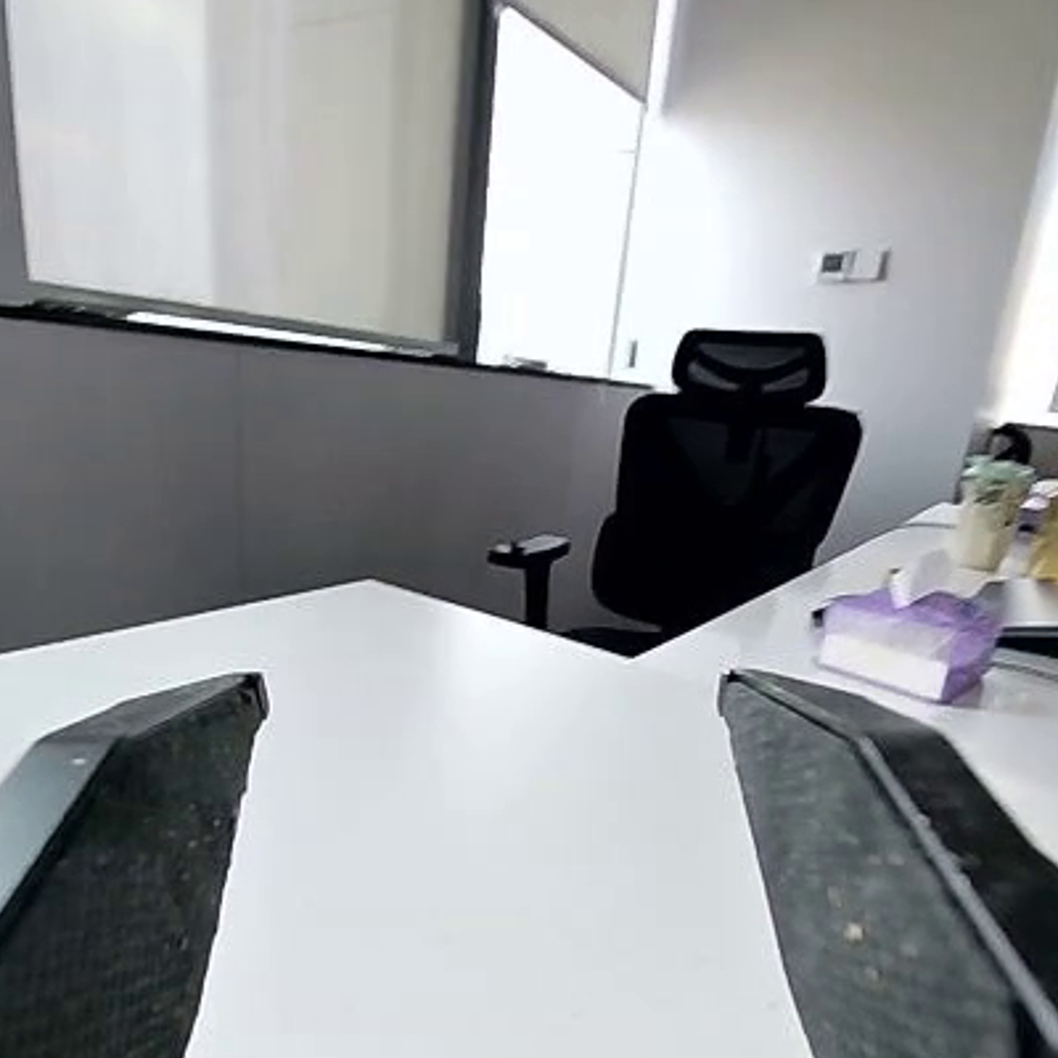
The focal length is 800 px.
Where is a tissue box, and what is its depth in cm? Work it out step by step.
Position in the image: (929, 649)
Endpoints: (824, 613), (987, 660)
Span in pixels = √((987 − 824)² + (660 − 613)²) = 170 px
Physical span ≈ 12.4 cm
Distance = focal length × physical span ÷ span in pixels = 800 × 12.4 ÷ 170 = 58.4 cm
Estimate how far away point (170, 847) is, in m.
0.075
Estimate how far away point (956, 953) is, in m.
0.055
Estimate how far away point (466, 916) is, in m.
0.311
